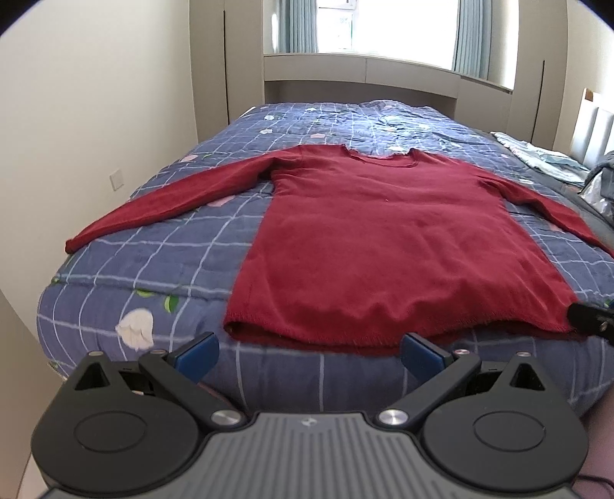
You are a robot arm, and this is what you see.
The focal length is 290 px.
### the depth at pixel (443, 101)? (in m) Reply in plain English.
The z-distance from the camera to pixel (443, 101) is 1.71m.

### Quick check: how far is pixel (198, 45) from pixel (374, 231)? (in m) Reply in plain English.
A straight line from pixel (198, 45) to pixel (374, 231) would be 2.12m long.

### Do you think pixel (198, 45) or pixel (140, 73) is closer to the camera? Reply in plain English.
Of the two, pixel (198, 45) and pixel (140, 73), the one nearest the camera is pixel (140, 73).

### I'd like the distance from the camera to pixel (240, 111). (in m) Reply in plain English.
Relative to the camera, pixel (240, 111) sits at a depth of 1.82m.

